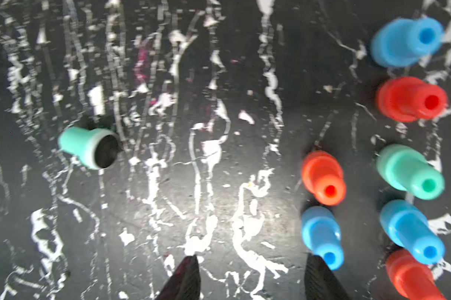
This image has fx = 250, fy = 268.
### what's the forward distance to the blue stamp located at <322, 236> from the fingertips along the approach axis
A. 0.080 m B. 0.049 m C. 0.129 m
B. 0.049 m

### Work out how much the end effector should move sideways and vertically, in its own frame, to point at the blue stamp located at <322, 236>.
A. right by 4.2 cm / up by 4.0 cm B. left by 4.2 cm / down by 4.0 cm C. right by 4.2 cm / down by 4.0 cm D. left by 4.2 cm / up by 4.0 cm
C. right by 4.2 cm / down by 4.0 cm

